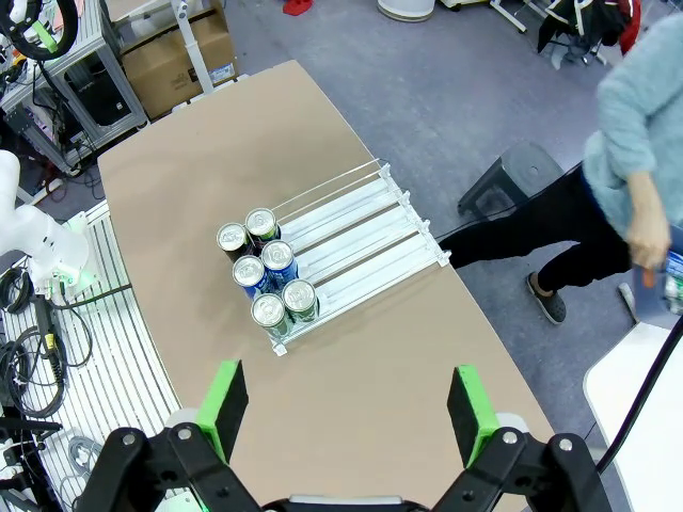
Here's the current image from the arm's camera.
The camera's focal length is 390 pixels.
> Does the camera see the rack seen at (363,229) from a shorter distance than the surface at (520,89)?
Yes
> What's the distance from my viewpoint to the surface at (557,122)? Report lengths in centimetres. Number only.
200.8
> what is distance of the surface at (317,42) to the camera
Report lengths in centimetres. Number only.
214.3
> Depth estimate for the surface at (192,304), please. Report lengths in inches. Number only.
28.6
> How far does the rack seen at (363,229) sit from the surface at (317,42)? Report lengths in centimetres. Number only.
192.8
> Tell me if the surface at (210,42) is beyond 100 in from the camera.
No
